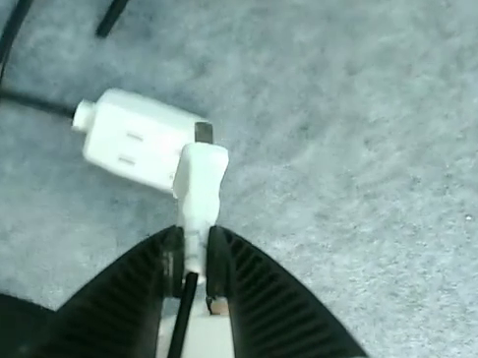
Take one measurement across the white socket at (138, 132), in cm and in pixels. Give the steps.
Physical span ≈ 3.5 cm
Edge pixels: (122, 176), (151, 98)
Span in the image = sqrt((151 - 122)^2 + (176 - 98)^2) = 83 px
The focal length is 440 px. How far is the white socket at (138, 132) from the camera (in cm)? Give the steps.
Depth = focal length * physical span / span in the image = 440 * 3.5 / 83 = 18.6 cm
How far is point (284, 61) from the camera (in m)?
0.179
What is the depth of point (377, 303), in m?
0.254
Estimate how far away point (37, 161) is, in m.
0.205
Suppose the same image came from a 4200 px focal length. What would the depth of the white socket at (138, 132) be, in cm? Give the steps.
Depth = focal length * physical span / span in the image = 4200 * 3.5 / 83 = 177.1 cm
